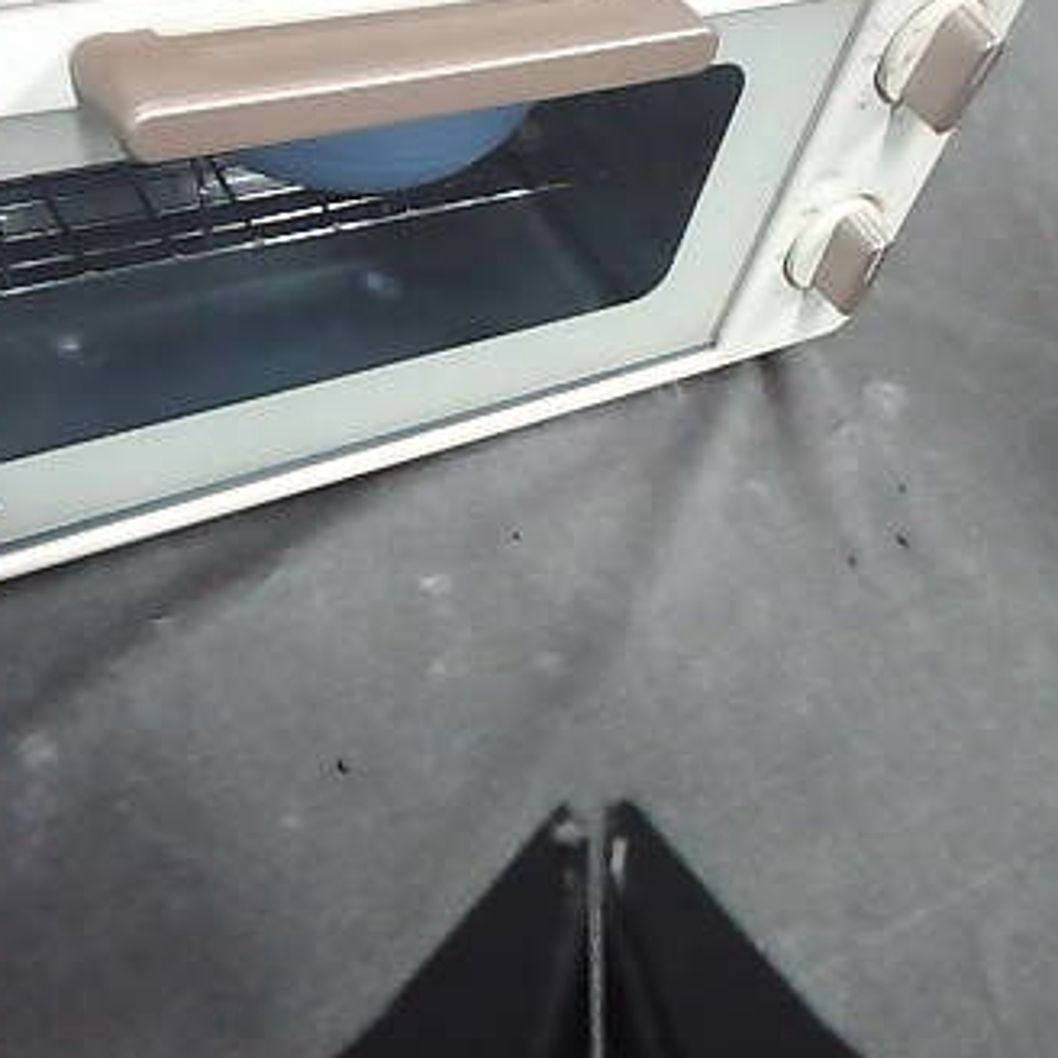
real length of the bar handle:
14 cm
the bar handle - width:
2 cm
